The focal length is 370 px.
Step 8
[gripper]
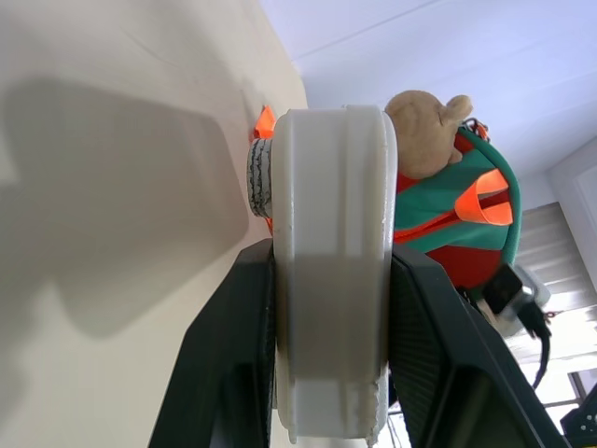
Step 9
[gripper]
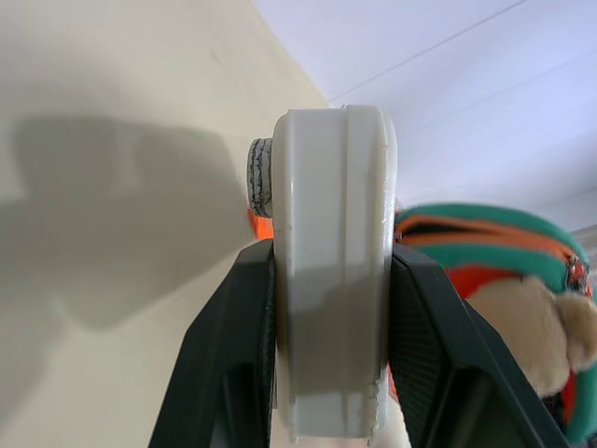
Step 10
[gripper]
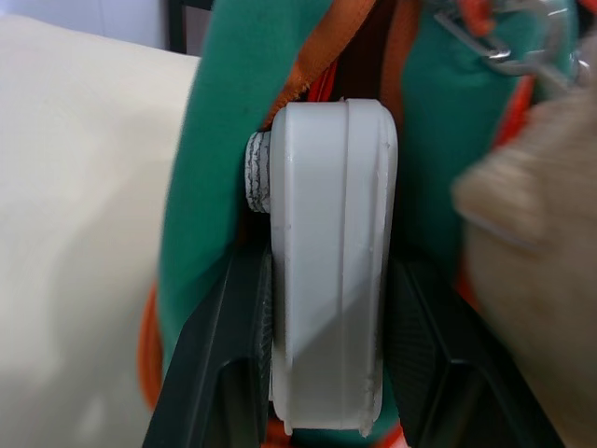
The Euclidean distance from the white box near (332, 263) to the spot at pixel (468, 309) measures 2.7 cm.
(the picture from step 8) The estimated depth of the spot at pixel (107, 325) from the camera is 11.3 cm.
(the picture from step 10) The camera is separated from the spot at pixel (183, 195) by 7.8 cm.
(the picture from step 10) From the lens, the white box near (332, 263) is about 7.6 cm away.
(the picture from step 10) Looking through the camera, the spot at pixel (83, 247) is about 23.9 cm away.
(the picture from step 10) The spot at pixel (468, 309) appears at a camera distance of 6.8 cm.
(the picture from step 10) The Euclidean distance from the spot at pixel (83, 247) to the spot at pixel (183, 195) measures 19.9 cm.
